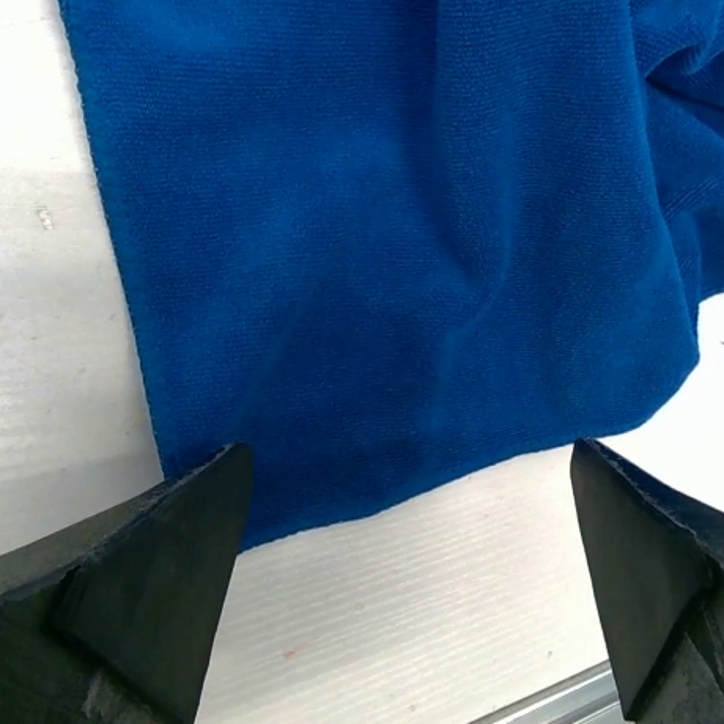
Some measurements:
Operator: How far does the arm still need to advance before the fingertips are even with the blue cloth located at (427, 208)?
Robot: 6.1 cm
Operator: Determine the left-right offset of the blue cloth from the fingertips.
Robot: Right: 0.3 cm
